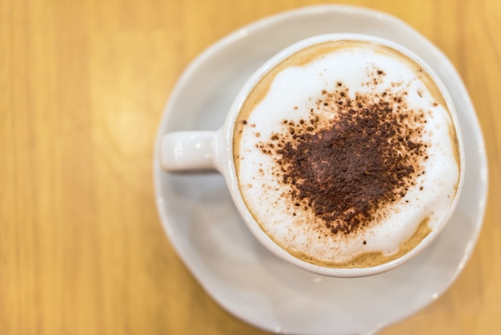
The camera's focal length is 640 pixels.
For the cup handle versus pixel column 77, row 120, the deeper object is pixel column 77, row 120.
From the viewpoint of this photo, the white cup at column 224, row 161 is 10.3 inches away.
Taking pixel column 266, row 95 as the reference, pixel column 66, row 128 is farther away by 2.7 inches.
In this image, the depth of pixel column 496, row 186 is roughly 12.6 inches.
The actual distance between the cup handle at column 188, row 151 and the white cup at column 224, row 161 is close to 0.6 inches.
